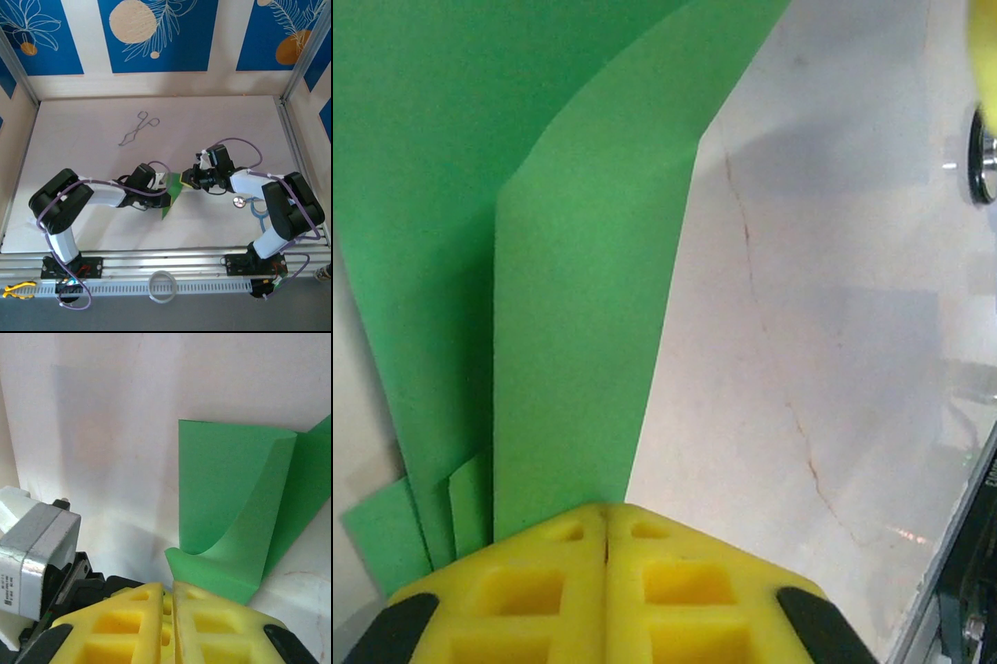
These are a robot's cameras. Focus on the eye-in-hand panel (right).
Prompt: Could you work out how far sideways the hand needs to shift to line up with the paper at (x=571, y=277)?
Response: 0.2 inches left

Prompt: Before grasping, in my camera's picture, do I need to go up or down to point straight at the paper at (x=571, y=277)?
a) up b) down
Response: a

